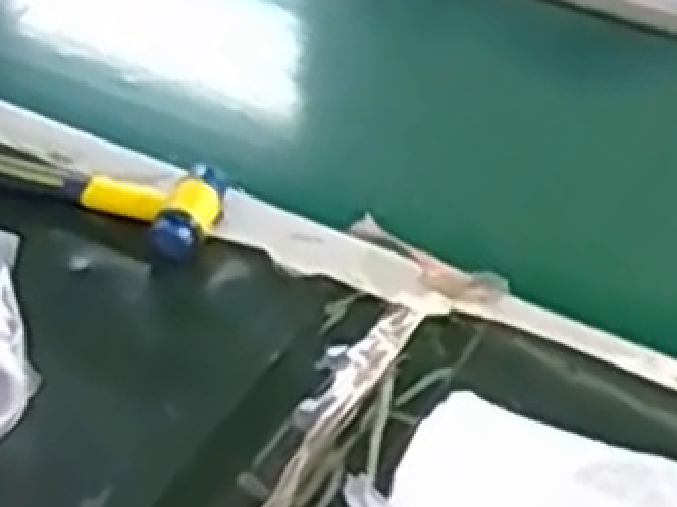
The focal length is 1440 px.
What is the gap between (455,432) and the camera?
0.553m

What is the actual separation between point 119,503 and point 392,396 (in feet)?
0.426

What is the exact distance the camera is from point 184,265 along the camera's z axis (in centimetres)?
71.9

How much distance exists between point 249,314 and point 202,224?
5.7cm

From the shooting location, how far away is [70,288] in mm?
703

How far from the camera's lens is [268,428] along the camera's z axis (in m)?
0.633

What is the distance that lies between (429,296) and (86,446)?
0.188 meters

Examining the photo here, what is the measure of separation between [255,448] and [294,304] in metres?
0.100

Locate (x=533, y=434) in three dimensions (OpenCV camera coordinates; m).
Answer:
(0.075, 0.070, 0.556)

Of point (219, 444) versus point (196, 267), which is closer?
point (219, 444)

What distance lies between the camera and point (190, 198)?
0.731m

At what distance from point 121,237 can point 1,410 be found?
148 mm

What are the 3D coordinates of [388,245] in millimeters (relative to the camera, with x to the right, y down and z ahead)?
(26, -4, 752)

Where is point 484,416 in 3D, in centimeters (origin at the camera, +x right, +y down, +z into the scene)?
(5.6, 6.3, 55.8)

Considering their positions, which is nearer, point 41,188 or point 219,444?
point 219,444

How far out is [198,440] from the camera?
0.629 metres

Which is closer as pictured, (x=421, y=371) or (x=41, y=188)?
(x=421, y=371)

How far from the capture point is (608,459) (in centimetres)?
55.3

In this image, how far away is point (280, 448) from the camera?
623 mm

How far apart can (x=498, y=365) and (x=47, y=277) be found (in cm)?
22.6

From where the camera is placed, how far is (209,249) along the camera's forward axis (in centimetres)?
72.6
